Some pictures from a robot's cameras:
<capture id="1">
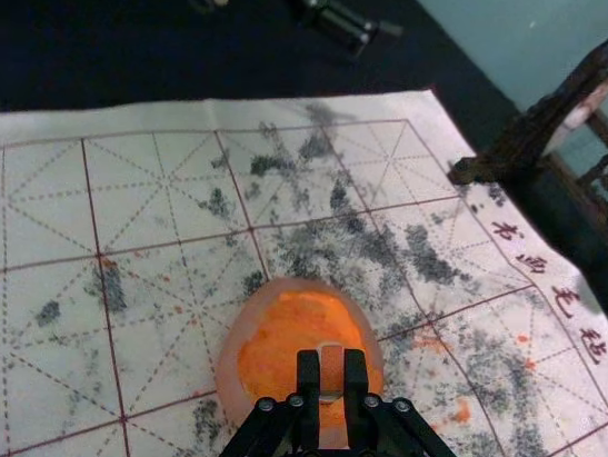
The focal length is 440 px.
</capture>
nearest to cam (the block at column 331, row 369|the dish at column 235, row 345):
the block
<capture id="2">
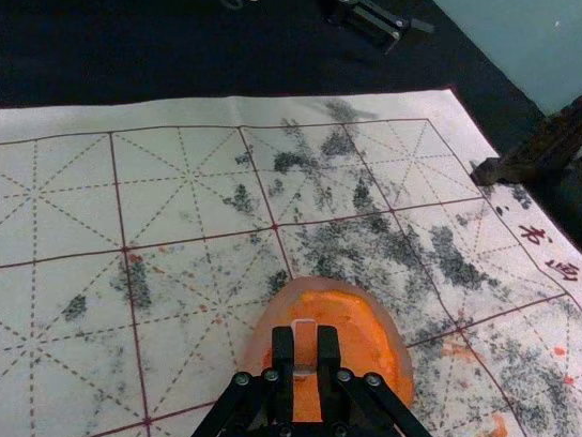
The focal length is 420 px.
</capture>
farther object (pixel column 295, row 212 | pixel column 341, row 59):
pixel column 341, row 59
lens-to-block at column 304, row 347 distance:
15.3 cm
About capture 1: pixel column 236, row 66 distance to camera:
41.7 cm
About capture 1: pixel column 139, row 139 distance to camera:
33.2 cm
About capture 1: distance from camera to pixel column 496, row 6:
51.0 cm
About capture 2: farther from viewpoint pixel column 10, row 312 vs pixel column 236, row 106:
pixel column 236, row 106
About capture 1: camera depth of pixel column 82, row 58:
36.9 cm
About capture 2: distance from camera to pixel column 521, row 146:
34.9 cm
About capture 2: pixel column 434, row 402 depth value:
24.8 cm
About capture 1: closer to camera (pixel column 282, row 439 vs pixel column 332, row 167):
pixel column 282, row 439
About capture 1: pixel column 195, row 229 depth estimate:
30.0 cm
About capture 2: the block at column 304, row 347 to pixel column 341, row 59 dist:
36.6 cm
